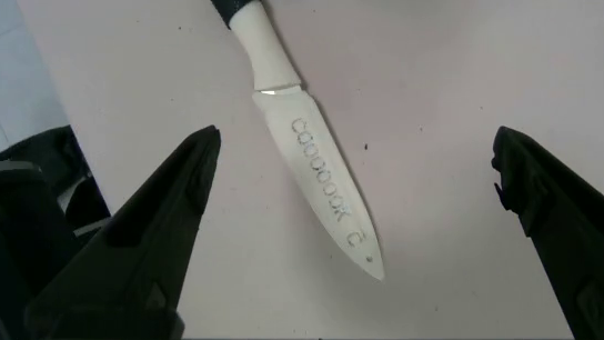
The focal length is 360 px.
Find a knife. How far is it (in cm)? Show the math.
Position in the image: (298, 128)
Edge pixels: (267, 121), (311, 98)
Apparent size = sqrt((311 - 267)^2 + (121 - 98)^2) = 50 px
Real size: about 2.5 cm
Depth = focal length * real size / apparent size = 360 * 2.5 / 50 = 18.0 cm
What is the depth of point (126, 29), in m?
0.18
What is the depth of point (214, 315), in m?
0.19
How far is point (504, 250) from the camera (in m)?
0.17
